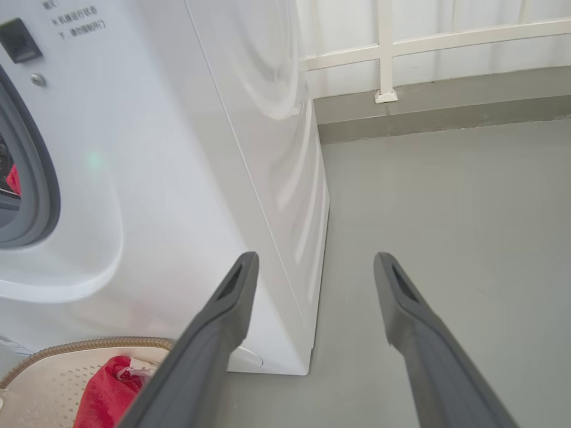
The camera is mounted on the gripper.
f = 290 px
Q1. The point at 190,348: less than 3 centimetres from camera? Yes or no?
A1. No

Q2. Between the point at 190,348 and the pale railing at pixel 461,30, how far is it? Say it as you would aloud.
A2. One hundred six centimetres

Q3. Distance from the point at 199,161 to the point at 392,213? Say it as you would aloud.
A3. Fifty-one centimetres

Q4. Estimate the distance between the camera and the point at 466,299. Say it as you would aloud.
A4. Forty-three centimetres

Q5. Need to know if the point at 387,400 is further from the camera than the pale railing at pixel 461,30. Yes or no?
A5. No

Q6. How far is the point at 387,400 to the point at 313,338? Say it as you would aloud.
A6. Twelve centimetres

